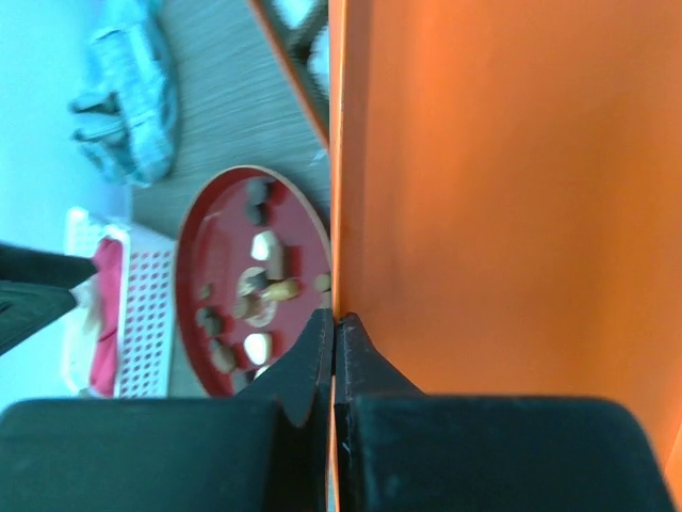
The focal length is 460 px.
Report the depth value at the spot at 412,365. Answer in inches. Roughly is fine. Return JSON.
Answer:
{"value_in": 6}
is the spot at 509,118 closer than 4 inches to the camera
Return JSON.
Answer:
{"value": false}
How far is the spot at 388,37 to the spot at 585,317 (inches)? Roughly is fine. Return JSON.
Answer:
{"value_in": 5}
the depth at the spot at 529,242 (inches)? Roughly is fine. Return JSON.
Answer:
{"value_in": 6}
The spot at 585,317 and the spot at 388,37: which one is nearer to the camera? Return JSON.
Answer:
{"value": "spot at 388,37"}
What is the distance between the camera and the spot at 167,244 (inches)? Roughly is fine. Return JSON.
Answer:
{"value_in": 25}
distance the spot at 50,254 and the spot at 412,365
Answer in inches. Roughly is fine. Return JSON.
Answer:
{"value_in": 13}
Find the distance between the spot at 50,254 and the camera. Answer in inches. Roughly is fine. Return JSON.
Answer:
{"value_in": 14}
